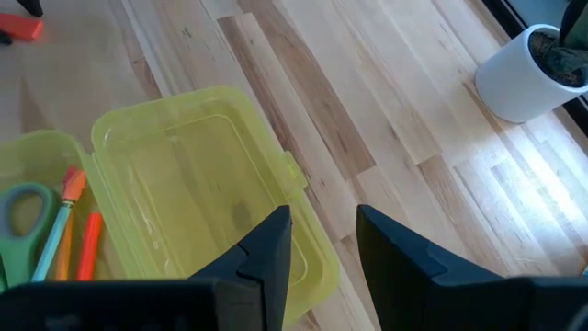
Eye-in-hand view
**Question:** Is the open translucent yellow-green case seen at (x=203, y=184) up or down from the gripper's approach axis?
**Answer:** down

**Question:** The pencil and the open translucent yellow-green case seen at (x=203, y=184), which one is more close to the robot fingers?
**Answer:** open translucent yellow-green case

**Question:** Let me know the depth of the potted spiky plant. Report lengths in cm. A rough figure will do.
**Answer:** 34

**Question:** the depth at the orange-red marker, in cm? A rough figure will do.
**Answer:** 23

